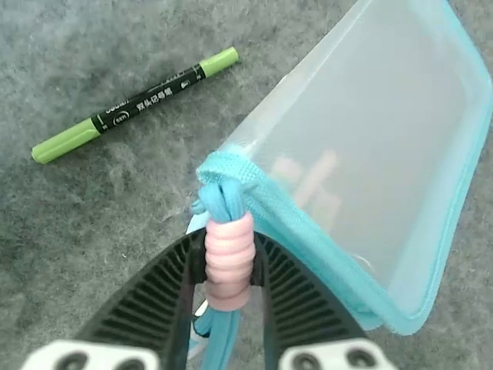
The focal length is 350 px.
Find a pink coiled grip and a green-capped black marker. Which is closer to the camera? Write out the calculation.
Pink coiled grip: pixel (229, 247), depth ~ 12.1 cm
Green-capped black marker: pixel (91, 127), depth ~ 21.5 cm
Depths: 12.1 < 21.5
Closer to the camera: pink coiled grip
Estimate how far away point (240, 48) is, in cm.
23.9
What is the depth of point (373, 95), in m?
0.25
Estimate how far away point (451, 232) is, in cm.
25.1
